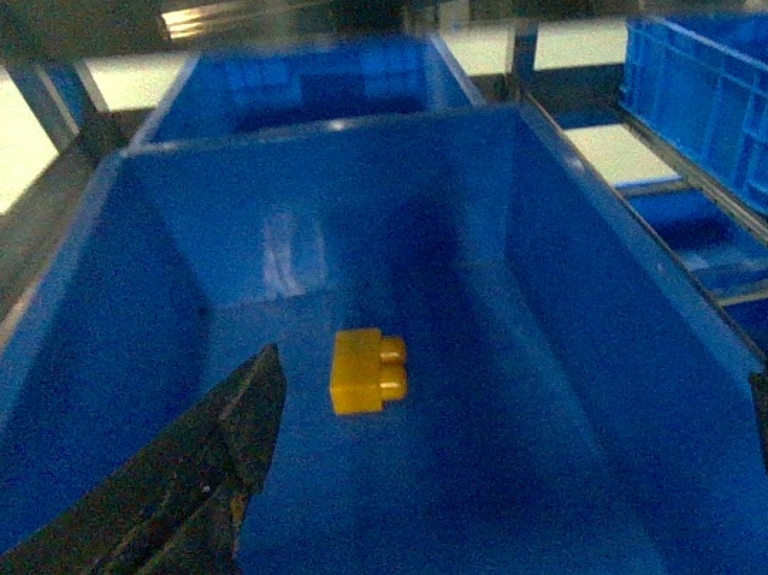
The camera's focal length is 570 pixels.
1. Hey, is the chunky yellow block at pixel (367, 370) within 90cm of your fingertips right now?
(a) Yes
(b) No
(a) Yes
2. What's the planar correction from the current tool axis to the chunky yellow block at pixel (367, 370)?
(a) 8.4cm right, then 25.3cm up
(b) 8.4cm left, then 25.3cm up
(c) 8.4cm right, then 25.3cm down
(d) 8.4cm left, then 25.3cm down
(d) 8.4cm left, then 25.3cm down
